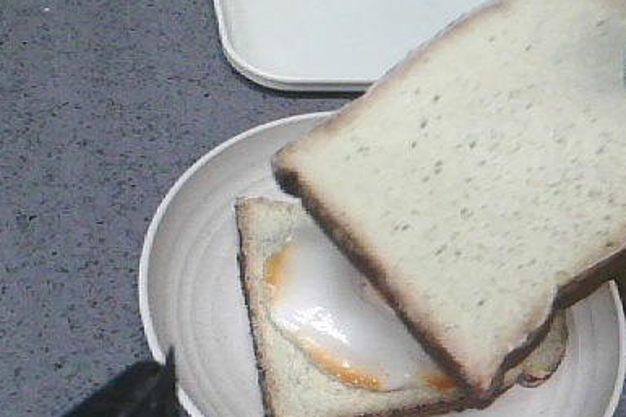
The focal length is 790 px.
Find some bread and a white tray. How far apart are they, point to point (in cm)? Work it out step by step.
Bread: pixel (498, 176), depth ≈ 27.8 cm
White tray: pixel (318, 13), depth ≈ 47.6 cm
Offset across the image ≈ 13.7 cm
Depth offset = 47.6 − 27.8 = 19.8 cm
Total distance = √(offset across the image² + depth offset²) = √(13.7² + 19.8²) = 24.1 cm
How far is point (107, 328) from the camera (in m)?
0.310
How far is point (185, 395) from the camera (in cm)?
27.4
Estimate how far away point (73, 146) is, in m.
0.366
